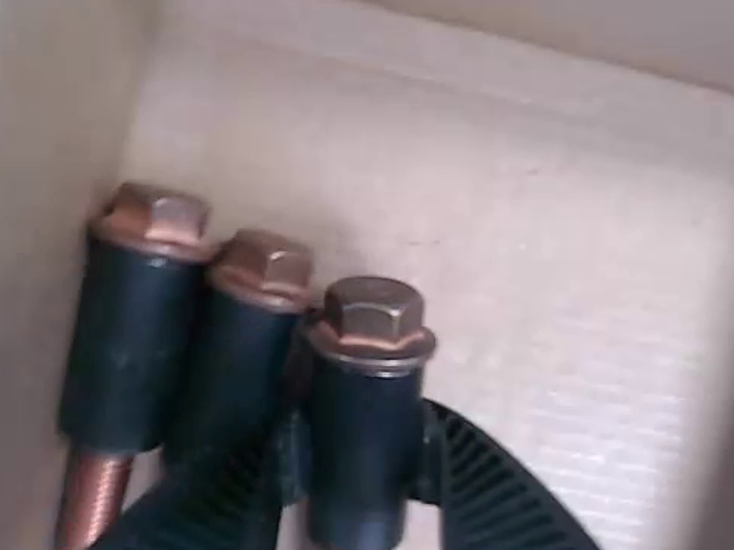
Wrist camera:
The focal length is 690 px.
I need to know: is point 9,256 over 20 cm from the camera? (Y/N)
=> N
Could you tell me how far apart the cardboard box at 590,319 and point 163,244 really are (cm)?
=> Estimated: 8.0 cm.
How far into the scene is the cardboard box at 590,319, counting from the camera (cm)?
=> About 13.3 cm.
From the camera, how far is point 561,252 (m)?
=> Roughly 0.130 m from the viewpoint.
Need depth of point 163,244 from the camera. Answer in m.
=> The depth is 0.108 m.
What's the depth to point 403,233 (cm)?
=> That's 12.8 cm.
